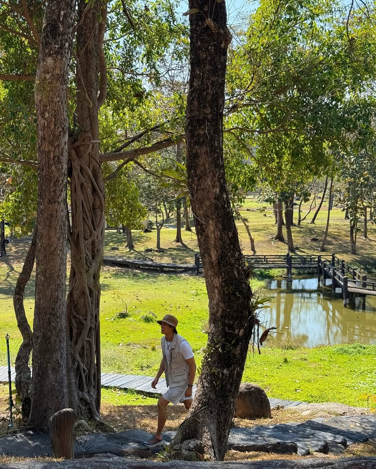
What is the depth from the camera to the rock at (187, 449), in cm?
438.7
